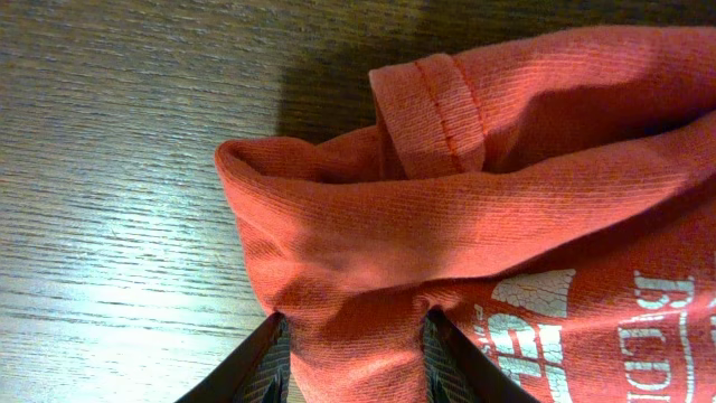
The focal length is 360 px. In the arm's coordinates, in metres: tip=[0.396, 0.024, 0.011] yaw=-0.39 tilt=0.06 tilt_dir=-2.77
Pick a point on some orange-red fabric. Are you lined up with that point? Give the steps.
Orange-red fabric: pixel (510, 207)
Where the gripper would land: (355, 330)
Offset right in the picture ~ 0.031 m
Offset up in the picture ~ 0.041 m
Picture right, in the arm's axes = (cos(yaw), sin(yaw)) = (cos(-0.39), sin(-0.39)) = (0.925, -0.380)
Picture up, in the arm's axes = (-sin(yaw), cos(yaw)) = (0.380, 0.925)
Move = offset right * picture right + offset up * picture up = 0.031 * (0.925, -0.380) + 0.041 * (0.380, 0.925) = (0.044, 0.026) m
Target = tip + move = (0.396, 0.024) + (0.044, 0.026) = (0.440, 0.050) m
Distance to move = sqrt(0.044**2 + 0.026**2) = 0.051 m
Lined up (within 0.02 m)? 0.051 >= 0.02, so no
